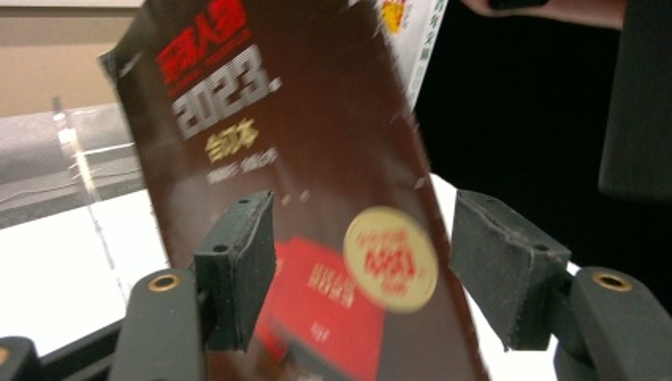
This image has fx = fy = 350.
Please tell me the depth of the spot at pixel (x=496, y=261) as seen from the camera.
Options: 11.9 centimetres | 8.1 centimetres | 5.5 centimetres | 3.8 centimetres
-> 8.1 centimetres
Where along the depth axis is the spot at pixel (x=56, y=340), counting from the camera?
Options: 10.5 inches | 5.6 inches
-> 10.5 inches
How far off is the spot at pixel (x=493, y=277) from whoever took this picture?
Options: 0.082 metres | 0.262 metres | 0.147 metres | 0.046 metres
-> 0.082 metres
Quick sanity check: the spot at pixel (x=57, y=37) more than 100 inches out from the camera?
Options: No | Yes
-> No
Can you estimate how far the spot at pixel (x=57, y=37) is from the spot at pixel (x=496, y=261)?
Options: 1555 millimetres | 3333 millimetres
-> 1555 millimetres
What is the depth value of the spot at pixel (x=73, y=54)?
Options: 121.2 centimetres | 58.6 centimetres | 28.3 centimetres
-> 121.2 centimetres
